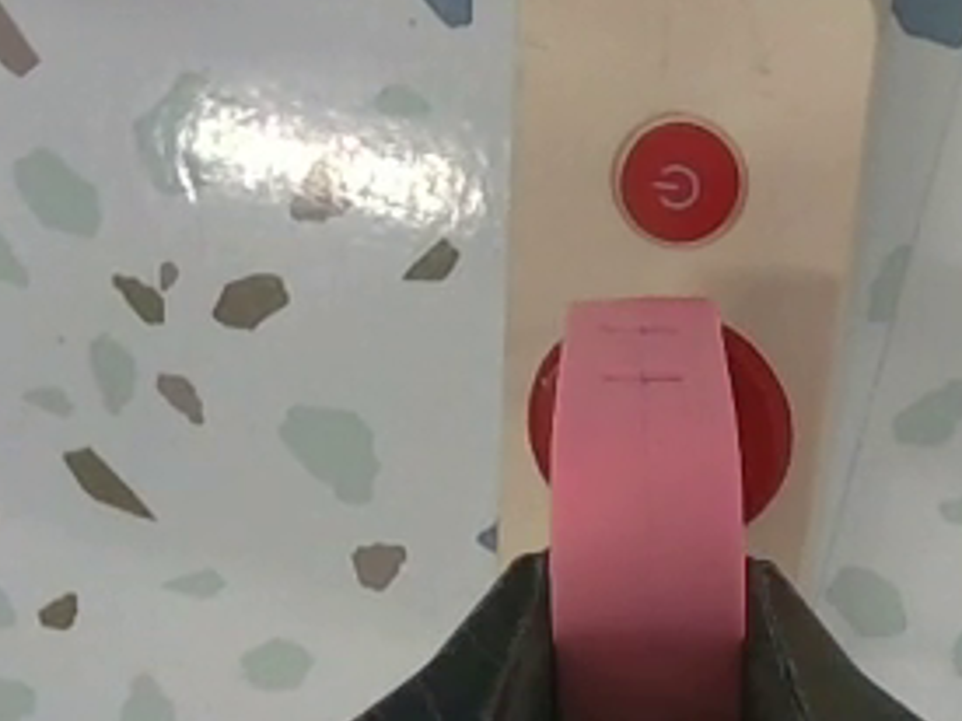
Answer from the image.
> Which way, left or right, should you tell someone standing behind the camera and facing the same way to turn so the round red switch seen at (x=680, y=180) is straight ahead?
right
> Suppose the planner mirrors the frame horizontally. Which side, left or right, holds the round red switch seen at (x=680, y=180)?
left
